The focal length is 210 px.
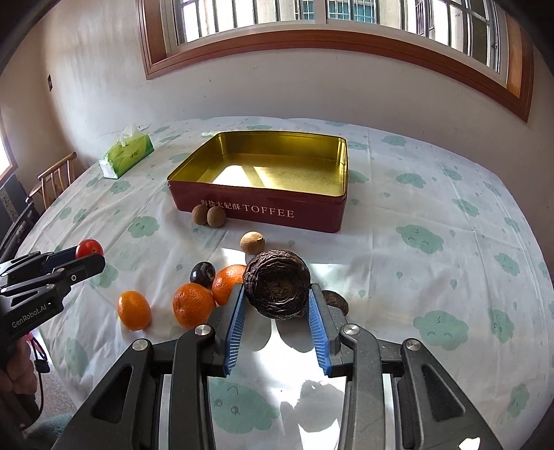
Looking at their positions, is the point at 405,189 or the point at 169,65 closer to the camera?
the point at 405,189

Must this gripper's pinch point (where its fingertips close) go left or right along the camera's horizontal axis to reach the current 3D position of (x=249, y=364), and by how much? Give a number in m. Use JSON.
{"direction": "left", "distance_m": 0.023}

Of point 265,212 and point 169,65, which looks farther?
point 169,65

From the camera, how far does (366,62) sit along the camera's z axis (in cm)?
42.6

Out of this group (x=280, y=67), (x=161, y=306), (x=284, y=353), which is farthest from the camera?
(x=280, y=67)

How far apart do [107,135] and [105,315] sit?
147.8cm

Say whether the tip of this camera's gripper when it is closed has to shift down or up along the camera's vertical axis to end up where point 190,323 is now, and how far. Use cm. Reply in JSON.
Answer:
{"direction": "down", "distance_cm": 3.5}

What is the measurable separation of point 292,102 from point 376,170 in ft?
1.44

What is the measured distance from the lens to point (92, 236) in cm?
26.6

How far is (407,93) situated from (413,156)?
26.9 centimetres

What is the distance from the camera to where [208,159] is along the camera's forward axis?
0.35 m

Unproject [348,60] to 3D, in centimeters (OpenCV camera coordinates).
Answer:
(21.3, -51.1, 44.0)

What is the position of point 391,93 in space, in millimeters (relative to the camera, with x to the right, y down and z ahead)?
(343, -420, 463)

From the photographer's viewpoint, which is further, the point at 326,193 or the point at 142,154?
the point at 142,154

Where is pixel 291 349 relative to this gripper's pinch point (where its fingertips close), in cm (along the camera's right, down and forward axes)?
(1.1, 5.8, 2.9)

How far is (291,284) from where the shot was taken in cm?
11.1

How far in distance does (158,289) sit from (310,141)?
0.32 metres

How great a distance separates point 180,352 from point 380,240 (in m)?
0.23

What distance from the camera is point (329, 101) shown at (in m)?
0.56

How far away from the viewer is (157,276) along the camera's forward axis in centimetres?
21.3

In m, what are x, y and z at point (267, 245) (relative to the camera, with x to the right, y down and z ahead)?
(-0.009, 0.012, 0.233)

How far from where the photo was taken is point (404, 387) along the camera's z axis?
5.0 cm

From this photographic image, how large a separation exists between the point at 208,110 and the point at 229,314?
33.98 inches

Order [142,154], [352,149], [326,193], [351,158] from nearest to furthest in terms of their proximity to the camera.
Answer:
[326,193]
[351,158]
[352,149]
[142,154]

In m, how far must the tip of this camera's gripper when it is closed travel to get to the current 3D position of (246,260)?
0.10

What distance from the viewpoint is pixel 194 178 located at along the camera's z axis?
326 mm

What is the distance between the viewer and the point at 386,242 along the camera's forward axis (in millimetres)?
227
